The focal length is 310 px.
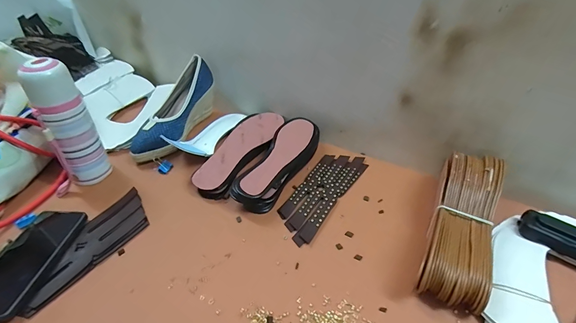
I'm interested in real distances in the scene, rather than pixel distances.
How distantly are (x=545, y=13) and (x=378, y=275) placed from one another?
394mm

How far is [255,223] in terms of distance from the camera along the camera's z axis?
19.34 inches

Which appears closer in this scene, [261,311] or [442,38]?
[261,311]

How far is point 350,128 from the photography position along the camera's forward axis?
62.1 centimetres

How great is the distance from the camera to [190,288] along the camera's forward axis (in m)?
0.41

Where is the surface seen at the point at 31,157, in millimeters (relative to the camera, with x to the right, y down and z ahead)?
(-424, -7, 520)

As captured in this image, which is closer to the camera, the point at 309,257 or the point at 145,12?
the point at 309,257

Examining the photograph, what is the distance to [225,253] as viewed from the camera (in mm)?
449

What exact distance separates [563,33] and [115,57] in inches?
34.29

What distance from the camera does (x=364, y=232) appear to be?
0.48m

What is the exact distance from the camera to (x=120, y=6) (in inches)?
26.56

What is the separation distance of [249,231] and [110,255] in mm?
196

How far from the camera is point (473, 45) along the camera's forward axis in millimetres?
443

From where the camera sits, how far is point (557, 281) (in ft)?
1.42

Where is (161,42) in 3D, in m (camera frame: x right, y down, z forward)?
(-0.306, -0.287, 0.758)

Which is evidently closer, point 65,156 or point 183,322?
point 183,322

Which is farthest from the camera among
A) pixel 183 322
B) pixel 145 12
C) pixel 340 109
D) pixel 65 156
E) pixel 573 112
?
pixel 145 12

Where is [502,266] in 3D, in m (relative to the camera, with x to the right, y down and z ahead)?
(0.291, 0.143, 0.427)

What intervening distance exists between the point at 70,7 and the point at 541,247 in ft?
3.50

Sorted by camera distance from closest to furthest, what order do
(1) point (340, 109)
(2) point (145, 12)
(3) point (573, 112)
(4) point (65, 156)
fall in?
1. (3) point (573, 112)
2. (4) point (65, 156)
3. (1) point (340, 109)
4. (2) point (145, 12)

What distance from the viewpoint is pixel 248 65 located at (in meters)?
0.66

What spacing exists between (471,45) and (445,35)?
0.04 metres

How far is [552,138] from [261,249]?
45.9 cm
